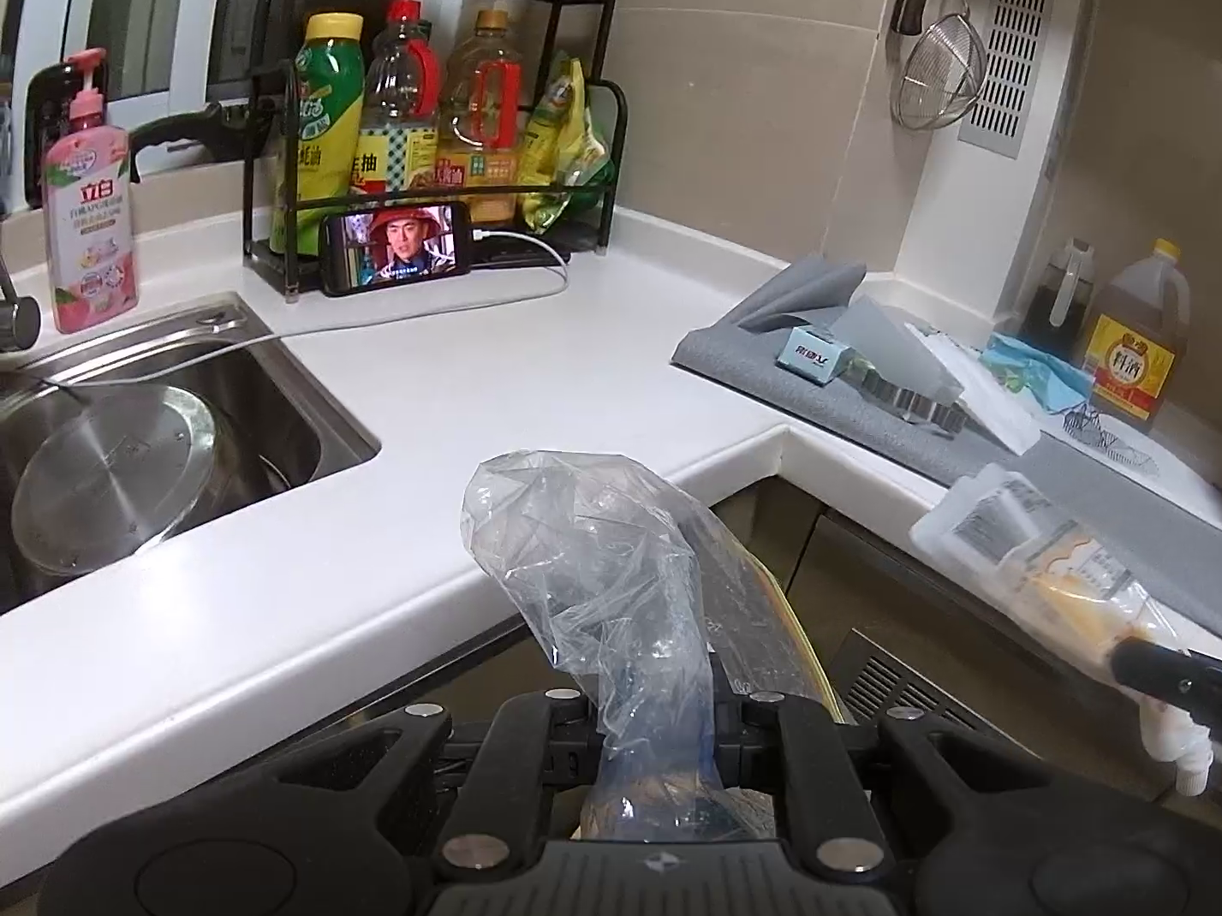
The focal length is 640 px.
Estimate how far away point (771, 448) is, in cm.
42.8
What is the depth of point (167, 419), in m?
0.339
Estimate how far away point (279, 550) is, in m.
0.245
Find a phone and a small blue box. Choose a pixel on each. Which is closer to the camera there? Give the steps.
Phone: at (402, 243), depth ≈ 54.0 cm
Small blue box: at (815, 355), depth ≈ 44.0 cm
Compare the depths: 44.0 < 54.0
Answer: small blue box
